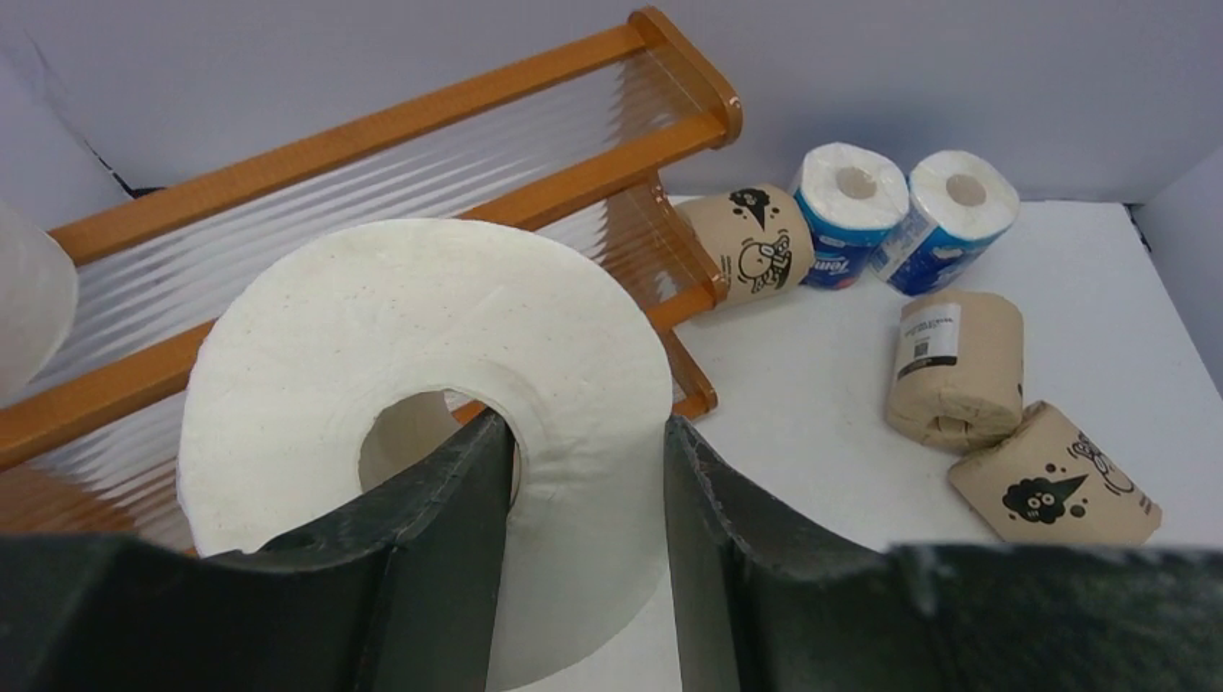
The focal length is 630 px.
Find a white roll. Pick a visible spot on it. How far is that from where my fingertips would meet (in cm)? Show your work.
Where the fingertips would meet: pixel (586, 425), depth: about 14.9 cm
White roll: pixel (851, 191), depth: about 59.1 cm
Forward = object depth - fingertip depth = 59.1 - 14.9 = 44.2 cm
Right of the fingertips: about 23.7 cm
Down from the fingertips: about -17.2 cm
Total distance = sqrt(forward^2 + right^2 + down^2) = sqrt(44.2^2 + 23.7^2 + (-17.2)^2) = 53.0 cm
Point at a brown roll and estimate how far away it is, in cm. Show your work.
Pixel: (749, 224)
Opposite edges: (731, 192), (774, 295)
Size in pixels = sqrt((774 - 731)^2 + (295 - 192)^2) = 112 px
Actual size: about 10.7 cm
Depth = focal length * actual size / size in pixels = 630 * 10.7 / 112 = 60.2 cm
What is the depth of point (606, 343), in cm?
13.9
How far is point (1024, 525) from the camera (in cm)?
50.8
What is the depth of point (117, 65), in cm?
53.2
